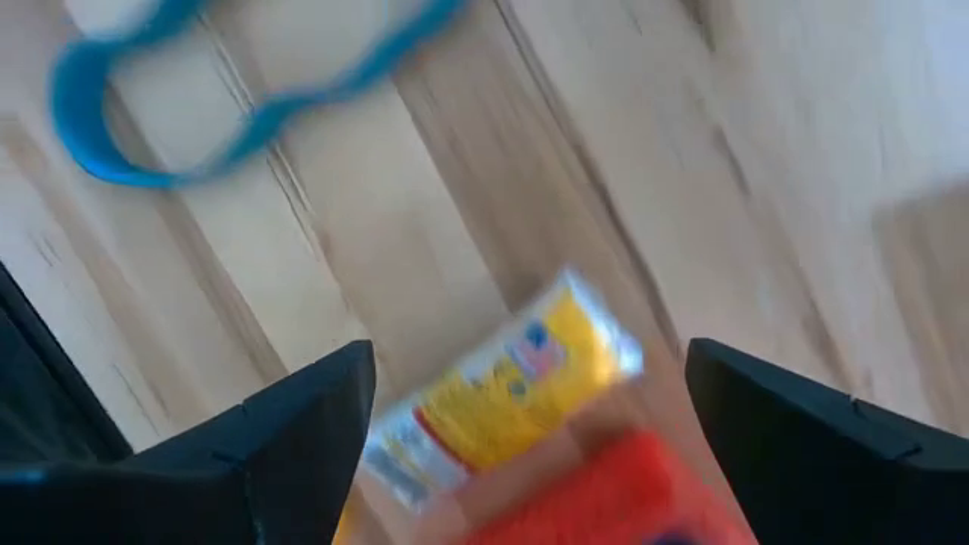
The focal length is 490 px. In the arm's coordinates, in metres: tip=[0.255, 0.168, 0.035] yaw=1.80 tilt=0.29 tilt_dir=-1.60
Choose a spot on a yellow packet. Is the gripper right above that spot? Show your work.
Yellow packet: at (563, 353)
Where the gripper would land: (557, 319)
Error right in the picture ≈ 0.002 m
Error up in the picture ≈ -0.010 m
Picture right, in the arm's axes = (cos(yaw), sin(yaw)) = (cos(1.80), sin(1.80)) = (-0.227, 0.974)
Picture up, in the arm's axes = (-sin(yaw), cos(yaw)) = (-0.974, -0.227)
Move = error right * picture right + error up * picture up = 0.002 * (-0.227, 0.974) + (-0.010) * (-0.974, -0.227) = (0.009, 0.004) m
Target = tip + move = (0.255, 0.168) + (0.009, 0.004) = (0.264, 0.172) m
Length of the move = sqrt(0.009^2 + 0.004^2) = 0.010 m
Lined up (within 0.02 m)? 0.010 < 0.02, so yes
